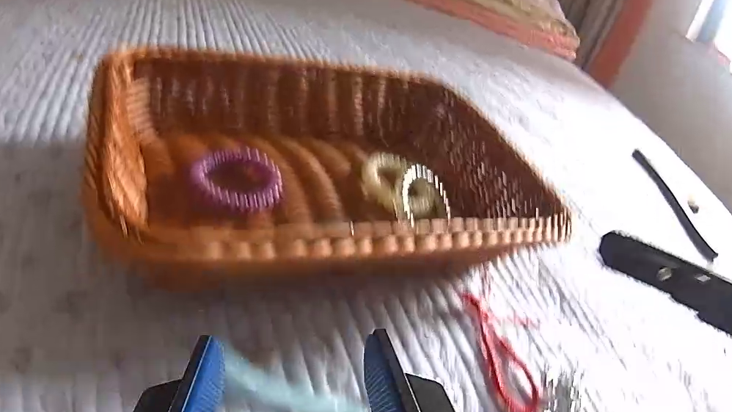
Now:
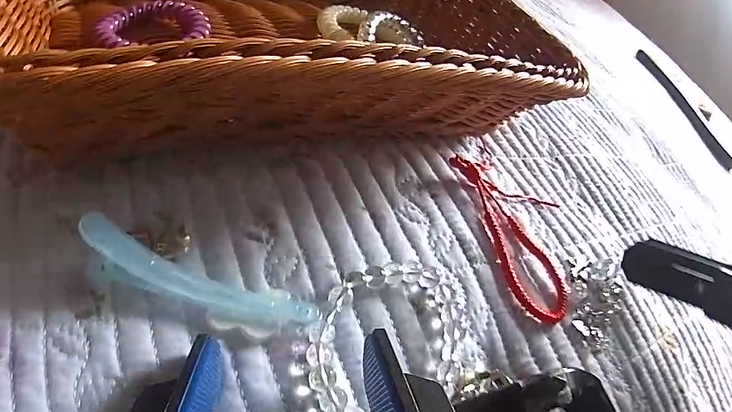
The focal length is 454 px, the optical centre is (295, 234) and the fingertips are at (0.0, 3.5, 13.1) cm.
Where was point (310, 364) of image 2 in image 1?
out of view
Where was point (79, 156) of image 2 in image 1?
[189, 287]
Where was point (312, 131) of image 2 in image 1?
[360, 275]
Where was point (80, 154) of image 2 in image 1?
[190, 287]
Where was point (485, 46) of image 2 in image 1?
[493, 202]
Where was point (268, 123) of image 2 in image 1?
[330, 273]
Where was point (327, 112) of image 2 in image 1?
[373, 267]
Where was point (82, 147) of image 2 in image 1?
[194, 285]
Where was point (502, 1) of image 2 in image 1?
[509, 153]
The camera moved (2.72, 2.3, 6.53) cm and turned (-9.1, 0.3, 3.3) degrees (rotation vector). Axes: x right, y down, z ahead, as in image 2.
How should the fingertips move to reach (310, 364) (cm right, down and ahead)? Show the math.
Same point in image 1: out of view, so can't triangulate
Estimated depth ≈ 13.3 cm
Right of the camera = (x - centre x) · depth / focal length = (310 - 295) · 13.3 / 454 = 0.4 cm
Down from the camera = (y - centre y) · depth / focal length = (364 - 234) · 13.3 / 454 = 3.8 cm
Offset = (right, down, depth) - fingertips = (0.4, 3.8, 13.3) - (0.0, 3.5, 13.1) = (0.4, 0.3, 0.2) cm
Between the fingers? yes
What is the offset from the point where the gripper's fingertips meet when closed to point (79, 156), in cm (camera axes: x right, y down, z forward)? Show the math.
Same point in image 1: (189, 287)
Lens distortion: too large to triangulate
Estimated depth ≈ 14.9 cm
Right of the camera ≈ -7.8 cm
Down from the camera ≈ -2.8 cm
Offset = (right, down, depth) - fingertips = (-7.8, -2.8, 14.9) - (0.0, 3.5, 13.1) = (-7.8, -6.3, 1.8) cm
Between the fingers? no
